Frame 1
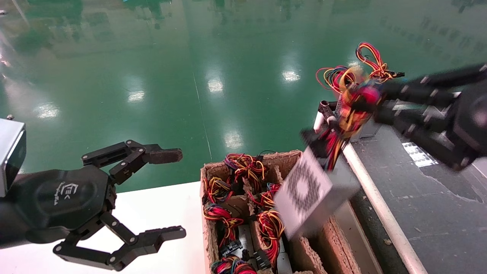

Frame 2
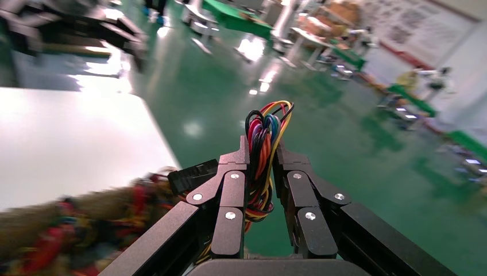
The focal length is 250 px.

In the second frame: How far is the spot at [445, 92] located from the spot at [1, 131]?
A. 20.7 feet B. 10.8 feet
A
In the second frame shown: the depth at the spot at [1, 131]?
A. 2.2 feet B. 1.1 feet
A
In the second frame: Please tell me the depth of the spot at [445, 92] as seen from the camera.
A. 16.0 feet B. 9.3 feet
A
